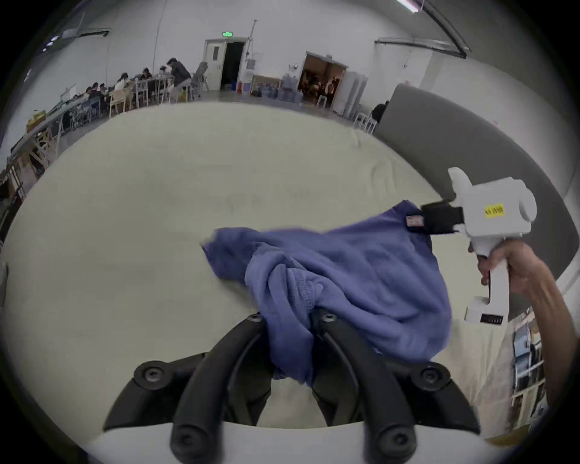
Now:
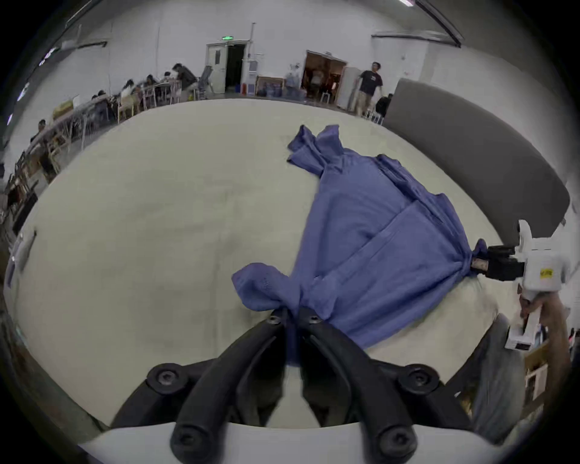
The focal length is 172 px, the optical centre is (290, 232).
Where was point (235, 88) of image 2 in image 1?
[231, 85]
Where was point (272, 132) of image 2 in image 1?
[206, 159]
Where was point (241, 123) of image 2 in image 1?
[179, 146]
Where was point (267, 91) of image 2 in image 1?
[263, 91]
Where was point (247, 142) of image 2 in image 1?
[161, 184]
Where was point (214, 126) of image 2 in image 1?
[148, 151]
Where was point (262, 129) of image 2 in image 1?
[196, 155]
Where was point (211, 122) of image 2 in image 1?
[151, 144]
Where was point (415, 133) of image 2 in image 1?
[410, 147]
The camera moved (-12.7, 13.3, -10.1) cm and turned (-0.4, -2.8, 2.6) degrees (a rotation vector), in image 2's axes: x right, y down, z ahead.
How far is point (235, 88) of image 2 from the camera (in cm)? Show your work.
In image 1: (231, 85)
Lens distortion: too large to triangulate
Estimated depth ≈ 477.6 cm
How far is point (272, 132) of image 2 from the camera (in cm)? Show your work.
In image 1: (206, 159)
Lens distortion: too large to triangulate
Estimated depth ≈ 43.9 cm
